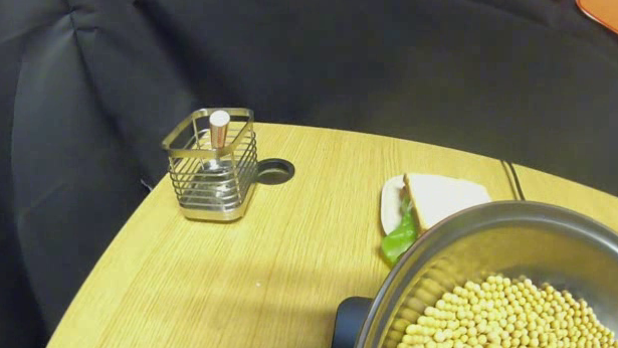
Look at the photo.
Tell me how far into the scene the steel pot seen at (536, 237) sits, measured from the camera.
0.174 meters
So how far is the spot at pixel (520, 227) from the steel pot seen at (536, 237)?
0.019 meters
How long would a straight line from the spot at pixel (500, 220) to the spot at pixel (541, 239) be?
0.043 meters
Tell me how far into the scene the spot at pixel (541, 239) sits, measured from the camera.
0.174 meters
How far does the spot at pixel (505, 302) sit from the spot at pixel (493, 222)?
0.064 meters
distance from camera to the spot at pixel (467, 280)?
0.178 meters
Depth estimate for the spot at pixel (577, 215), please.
0.169 meters
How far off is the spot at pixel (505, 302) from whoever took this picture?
0.169 meters
